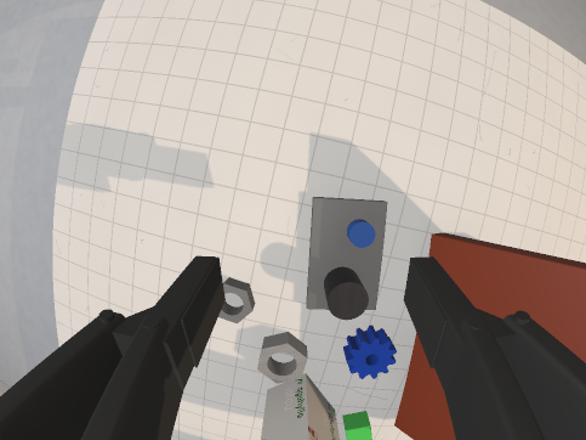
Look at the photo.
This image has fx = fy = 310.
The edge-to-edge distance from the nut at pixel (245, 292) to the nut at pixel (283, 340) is 0.024 meters.
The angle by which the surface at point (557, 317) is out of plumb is 30°.
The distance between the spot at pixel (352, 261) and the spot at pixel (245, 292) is 0.072 meters.
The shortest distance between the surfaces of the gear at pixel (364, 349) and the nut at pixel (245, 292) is 0.071 meters.
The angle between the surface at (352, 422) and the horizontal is 89°.
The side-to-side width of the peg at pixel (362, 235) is 0.016 meters.
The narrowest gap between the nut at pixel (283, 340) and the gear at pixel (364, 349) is 0.027 meters.
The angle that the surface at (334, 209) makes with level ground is 0°.
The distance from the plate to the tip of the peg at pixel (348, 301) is 0.029 meters.
